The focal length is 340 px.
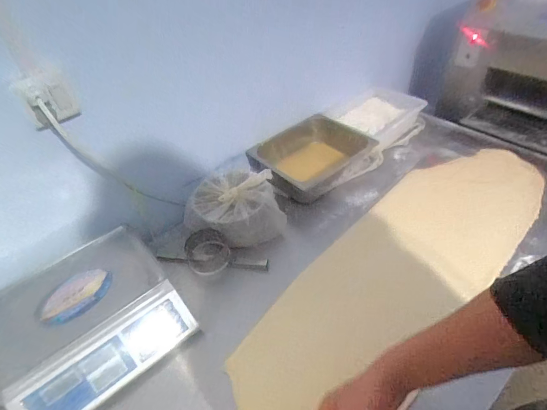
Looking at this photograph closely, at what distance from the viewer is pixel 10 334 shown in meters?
0.70

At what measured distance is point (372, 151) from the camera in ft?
3.46

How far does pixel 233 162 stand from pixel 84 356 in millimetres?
613

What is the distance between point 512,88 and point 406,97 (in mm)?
335

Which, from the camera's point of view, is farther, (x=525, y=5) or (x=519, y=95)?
(x=519, y=95)

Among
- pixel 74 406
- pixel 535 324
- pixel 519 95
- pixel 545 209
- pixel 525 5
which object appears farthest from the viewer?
pixel 519 95

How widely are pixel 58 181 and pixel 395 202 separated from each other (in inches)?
33.33

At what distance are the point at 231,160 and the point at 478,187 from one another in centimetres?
72.8

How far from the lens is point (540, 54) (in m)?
1.04

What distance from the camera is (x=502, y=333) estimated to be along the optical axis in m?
0.41

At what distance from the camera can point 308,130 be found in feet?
3.77

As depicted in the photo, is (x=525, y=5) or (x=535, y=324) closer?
(x=535, y=324)

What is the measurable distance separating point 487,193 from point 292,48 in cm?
68.6

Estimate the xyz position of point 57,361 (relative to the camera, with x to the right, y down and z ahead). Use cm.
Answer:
(-39.1, 28.3, 61.2)

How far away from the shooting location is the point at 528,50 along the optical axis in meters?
1.04

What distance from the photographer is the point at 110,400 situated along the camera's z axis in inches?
24.57

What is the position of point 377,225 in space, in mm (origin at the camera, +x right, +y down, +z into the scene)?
(284, 56, 922)

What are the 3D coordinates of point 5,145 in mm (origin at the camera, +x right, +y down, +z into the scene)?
(-527, -117, 665)

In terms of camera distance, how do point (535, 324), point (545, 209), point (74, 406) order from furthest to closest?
point (545, 209) > point (74, 406) > point (535, 324)

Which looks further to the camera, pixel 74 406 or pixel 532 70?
pixel 532 70

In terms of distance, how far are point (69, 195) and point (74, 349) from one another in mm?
336

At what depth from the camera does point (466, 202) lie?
96.7 cm

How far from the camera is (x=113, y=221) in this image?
837 mm
